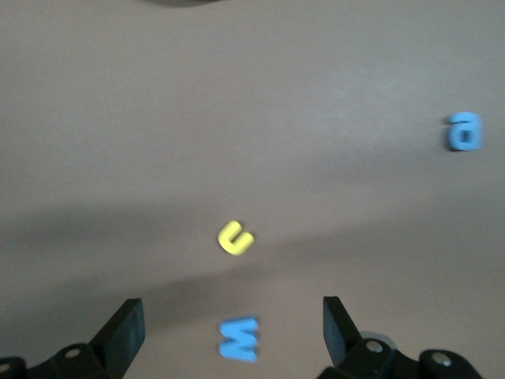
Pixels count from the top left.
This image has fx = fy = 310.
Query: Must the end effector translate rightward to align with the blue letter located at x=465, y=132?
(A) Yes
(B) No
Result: (A) Yes
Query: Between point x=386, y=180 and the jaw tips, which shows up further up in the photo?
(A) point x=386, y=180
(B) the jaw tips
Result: (A) point x=386, y=180
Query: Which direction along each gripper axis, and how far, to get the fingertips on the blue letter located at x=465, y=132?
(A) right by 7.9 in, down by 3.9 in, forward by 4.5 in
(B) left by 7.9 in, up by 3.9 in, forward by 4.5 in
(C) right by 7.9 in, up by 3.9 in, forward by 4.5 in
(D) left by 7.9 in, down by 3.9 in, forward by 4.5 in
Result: (C) right by 7.9 in, up by 3.9 in, forward by 4.5 in
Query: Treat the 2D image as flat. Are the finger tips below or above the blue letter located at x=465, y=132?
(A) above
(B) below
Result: (B) below
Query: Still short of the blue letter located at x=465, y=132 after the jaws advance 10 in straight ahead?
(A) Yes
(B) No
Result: (B) No
